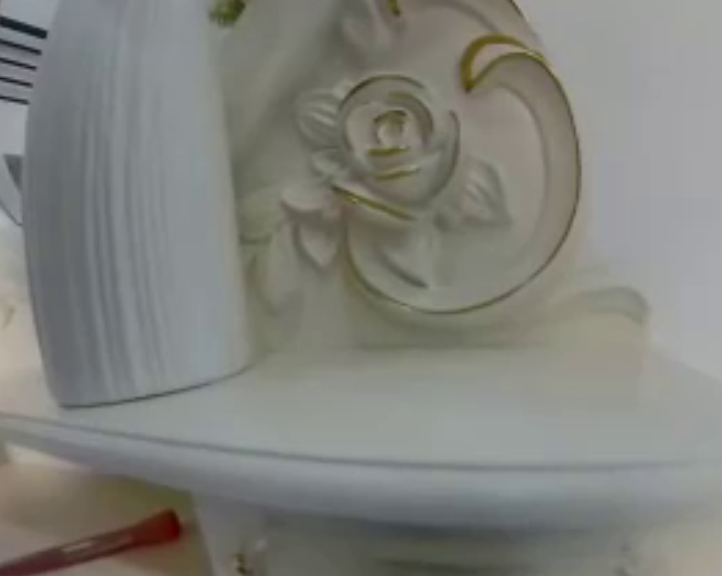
What distance is there between pixel (483, 511) and the shelf seen at (483, 442)?

Approximately 1.9 cm

What depth would a depth sensor at the camera report for the small drawer seen at (541, 566)?

Approximately 8.0 cm

How far does the camera sit from the shelf seen at (483, 442)?

Approximately 8.0 cm

Compared with pixel (117, 376), is pixel (547, 288) farther from the camera? Reply YES or NO.

YES

Is it pixel (406, 213) or pixel (706, 447) that's closer to the camera?

Pixel (706, 447)

Which is closer to the camera if you compare pixel (483, 511) and pixel (547, 188)?

Pixel (483, 511)

